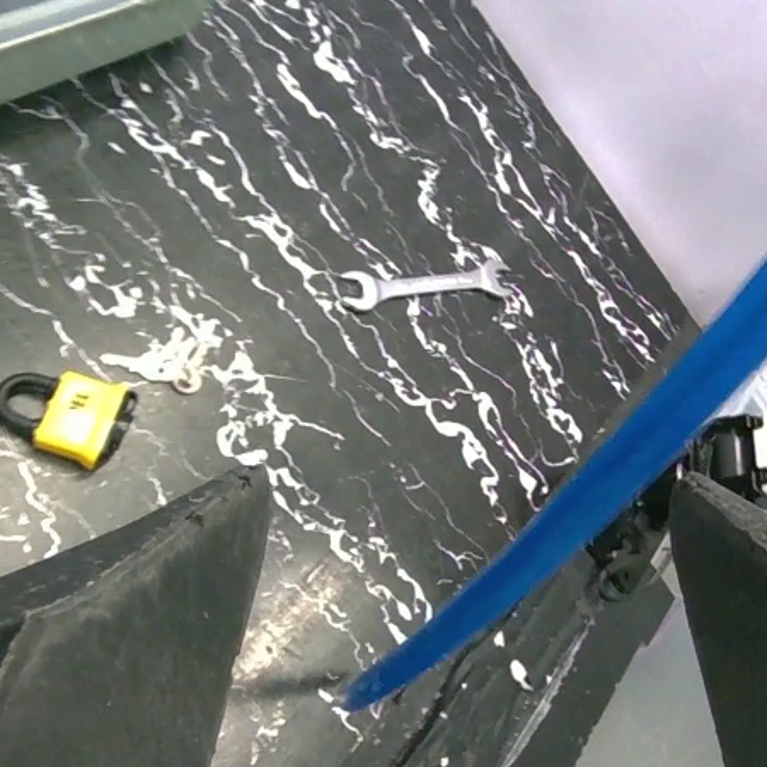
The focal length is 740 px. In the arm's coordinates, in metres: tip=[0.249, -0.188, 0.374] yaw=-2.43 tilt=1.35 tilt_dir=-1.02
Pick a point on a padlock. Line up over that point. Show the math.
Padlock: pixel (75, 418)
Where the gripper would land: (100, 635)
Offset right in the picture ≈ -0.040 m
Offset up in the picture ≈ 0.111 m
Picture right, in the arm's axes = (cos(yaw), sin(yaw)) = (cos(-2.43), sin(-2.43)) = (-0.757, -0.653)
Picture up, in the arm's axes = (-sin(yaw), cos(yaw)) = (0.653, -0.757)
Move = offset right * picture right + offset up * picture up = -0.040 * (-0.757, -0.653) + 0.111 * (0.653, -0.757) = (0.103, -0.058) m
New position = tip + move = (0.249, -0.188) + (0.103, -0.058) = (0.352, -0.246) m
Length of the move = sqrt(0.103^2 + (-0.058)^2) = 0.118 m
Lined up before moving (within 0.02 m)? 0.118 >= 0.02, so no
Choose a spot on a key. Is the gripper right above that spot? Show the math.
Key: pixel (178, 370)
Where the gripper would land: (100, 635)
Offset right in the picture ≈ 0.014 m
Offset up in the picture ≈ 0.166 m
Picture right, in the arm's axes = (cos(yaw), sin(yaw)) = (cos(-2.43), sin(-2.43)) = (-0.757, -0.653)
Picture up, in the arm's axes = (-sin(yaw), cos(yaw)) = (0.653, -0.757)
Move = offset right * picture right + offset up * picture up = 0.014 * (-0.757, -0.653) + 0.166 * (0.653, -0.757) = (0.098, -0.135) m
New position = tip + move = (0.249, -0.188) + (0.098, -0.135) = (0.347, -0.323) m
Length of the move = sqrt(0.098^2 + (-0.135)^2) = 0.167 m
Lined up (within 0.02 m)? 0.167 >= 0.02, so no
